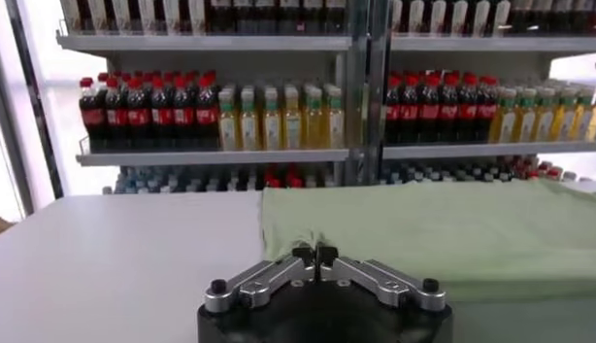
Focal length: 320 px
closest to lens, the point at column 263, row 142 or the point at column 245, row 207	The point at column 245, row 207.
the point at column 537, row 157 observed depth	1.416 m.
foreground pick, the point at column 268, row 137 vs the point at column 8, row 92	The point at column 268, row 137.
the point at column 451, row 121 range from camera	1.116 m.
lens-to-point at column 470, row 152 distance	1.131 m.
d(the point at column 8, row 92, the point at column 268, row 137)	1.402 m.
